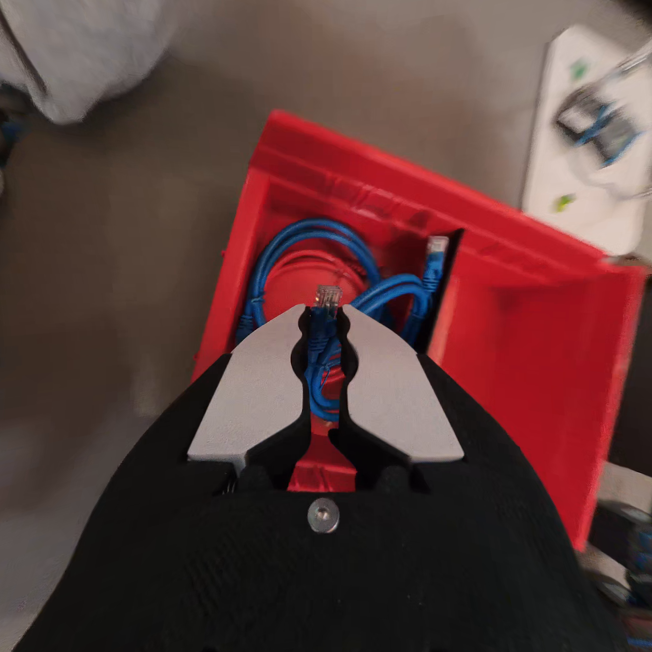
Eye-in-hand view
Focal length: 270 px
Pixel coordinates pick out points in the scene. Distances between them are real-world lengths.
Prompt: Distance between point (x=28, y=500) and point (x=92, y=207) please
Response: 22.9 cm

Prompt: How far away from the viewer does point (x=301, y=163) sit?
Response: 17.2 cm

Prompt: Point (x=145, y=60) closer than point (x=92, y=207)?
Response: Yes

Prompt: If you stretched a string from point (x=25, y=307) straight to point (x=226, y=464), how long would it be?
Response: 25.2 cm

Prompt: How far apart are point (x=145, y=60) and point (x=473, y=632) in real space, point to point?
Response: 30.0 cm

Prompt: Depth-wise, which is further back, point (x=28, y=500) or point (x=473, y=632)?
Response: Point (x=28, y=500)

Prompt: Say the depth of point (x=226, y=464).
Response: 6.2 cm

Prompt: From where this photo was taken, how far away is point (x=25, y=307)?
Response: 20.6 cm

